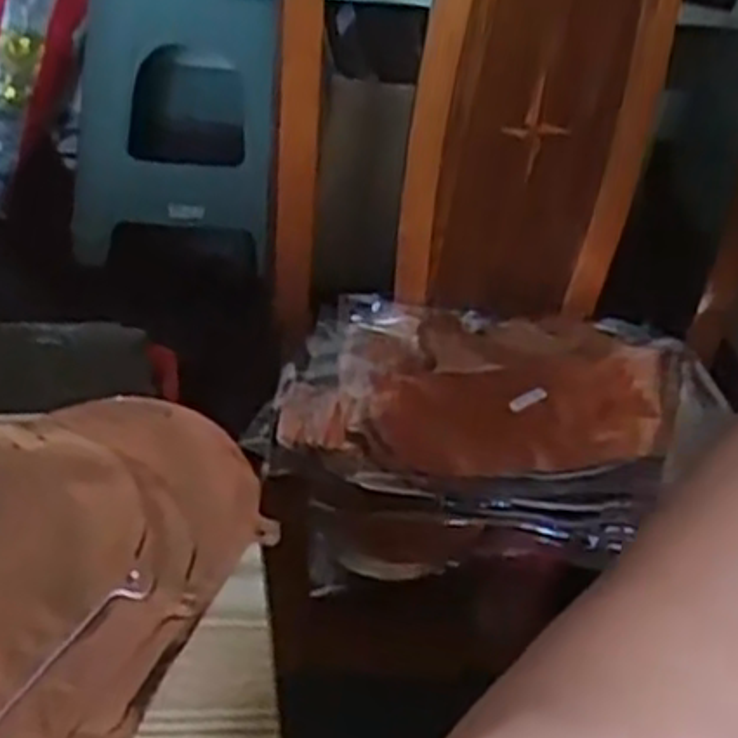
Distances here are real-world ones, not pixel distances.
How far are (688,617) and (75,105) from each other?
6.425 feet

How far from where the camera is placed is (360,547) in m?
0.80

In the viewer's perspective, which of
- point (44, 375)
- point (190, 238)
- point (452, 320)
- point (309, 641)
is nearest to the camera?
point (309, 641)

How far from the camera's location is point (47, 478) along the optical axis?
0.43 m

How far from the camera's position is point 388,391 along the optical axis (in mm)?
852

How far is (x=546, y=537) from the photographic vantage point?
2.581 ft

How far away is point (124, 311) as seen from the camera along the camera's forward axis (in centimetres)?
214.3

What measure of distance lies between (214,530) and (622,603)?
0.19 meters

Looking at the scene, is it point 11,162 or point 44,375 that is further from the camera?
point 11,162

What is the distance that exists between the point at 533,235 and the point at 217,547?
2.114 feet

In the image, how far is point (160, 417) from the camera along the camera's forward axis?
463 millimetres

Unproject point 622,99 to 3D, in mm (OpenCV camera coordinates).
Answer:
(215, -228, 959)

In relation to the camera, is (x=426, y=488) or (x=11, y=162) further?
(x=11, y=162)

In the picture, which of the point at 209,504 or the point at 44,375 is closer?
the point at 209,504

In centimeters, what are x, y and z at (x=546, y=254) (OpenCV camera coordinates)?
(16.0, -10.3, 101.2)

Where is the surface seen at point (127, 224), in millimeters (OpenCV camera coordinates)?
(-419, -250, 1897)

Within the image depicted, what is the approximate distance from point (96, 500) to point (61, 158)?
1.81 meters

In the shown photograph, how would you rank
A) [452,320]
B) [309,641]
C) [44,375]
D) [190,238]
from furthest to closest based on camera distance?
[190,238] → [452,320] → [44,375] → [309,641]

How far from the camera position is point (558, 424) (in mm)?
858

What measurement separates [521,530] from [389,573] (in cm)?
10.4

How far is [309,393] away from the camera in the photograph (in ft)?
2.85

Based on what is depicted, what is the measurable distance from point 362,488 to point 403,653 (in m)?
0.12

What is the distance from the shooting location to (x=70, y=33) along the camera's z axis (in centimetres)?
196.3
